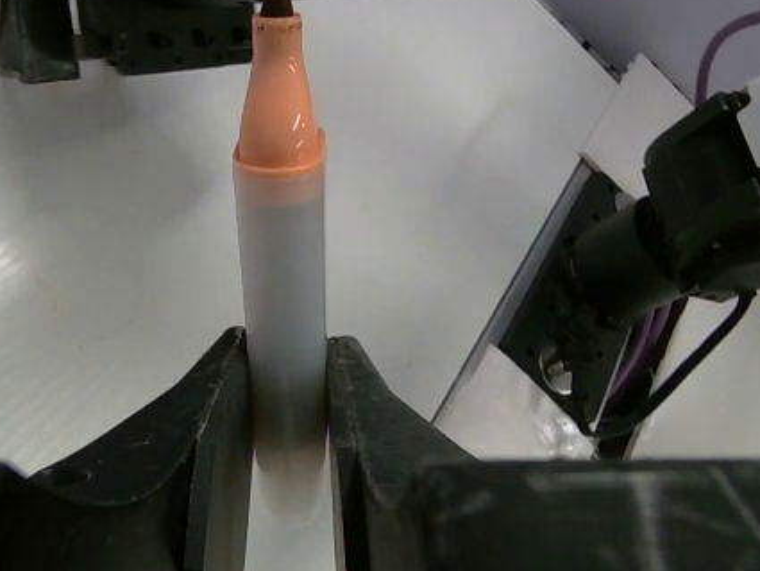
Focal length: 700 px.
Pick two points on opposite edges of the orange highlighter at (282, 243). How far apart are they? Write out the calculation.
Actual span ≈ 1.4 cm
Edge pixels: (240, 243), (324, 243)
Apparent span = 324 - 240 = 84 px
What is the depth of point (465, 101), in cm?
48.2
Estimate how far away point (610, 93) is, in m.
0.592
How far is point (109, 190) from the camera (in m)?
0.316
